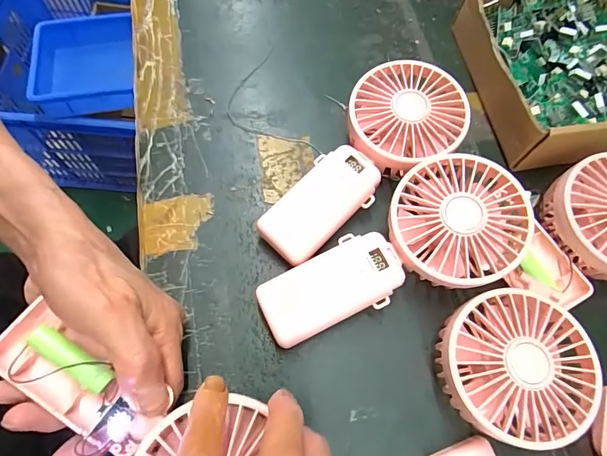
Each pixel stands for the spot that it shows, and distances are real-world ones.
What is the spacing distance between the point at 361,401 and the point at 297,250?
0.109 meters

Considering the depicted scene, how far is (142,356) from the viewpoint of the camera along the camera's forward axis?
0.198 meters

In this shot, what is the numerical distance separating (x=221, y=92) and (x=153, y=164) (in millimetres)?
87

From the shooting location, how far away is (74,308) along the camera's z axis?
0.636ft

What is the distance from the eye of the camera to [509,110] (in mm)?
310

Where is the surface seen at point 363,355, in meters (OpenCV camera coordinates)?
(0.041, 0.088, 0.267)

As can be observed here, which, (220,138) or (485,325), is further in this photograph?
(220,138)

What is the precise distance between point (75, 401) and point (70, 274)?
0.075m

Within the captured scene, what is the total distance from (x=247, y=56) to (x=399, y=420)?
0.320 metres

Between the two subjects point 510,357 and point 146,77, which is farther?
point 146,77

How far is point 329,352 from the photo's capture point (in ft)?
0.880

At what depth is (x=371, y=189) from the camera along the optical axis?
283 millimetres

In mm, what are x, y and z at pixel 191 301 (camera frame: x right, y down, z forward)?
(-80, 52, 277)

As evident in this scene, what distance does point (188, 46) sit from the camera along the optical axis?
1.177 feet

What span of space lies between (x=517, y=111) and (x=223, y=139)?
0.236 meters

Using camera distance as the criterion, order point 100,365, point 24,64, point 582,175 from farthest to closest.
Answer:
1. point 24,64
2. point 582,175
3. point 100,365

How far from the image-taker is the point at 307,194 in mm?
278

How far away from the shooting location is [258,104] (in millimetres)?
338

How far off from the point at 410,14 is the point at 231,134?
218mm

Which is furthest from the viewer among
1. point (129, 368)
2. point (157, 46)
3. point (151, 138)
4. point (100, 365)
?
point (157, 46)

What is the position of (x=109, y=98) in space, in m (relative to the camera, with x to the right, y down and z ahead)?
(-0.370, -0.246, 0.741)

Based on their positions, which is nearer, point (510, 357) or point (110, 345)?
point (110, 345)

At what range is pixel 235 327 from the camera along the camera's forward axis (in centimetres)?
27.2
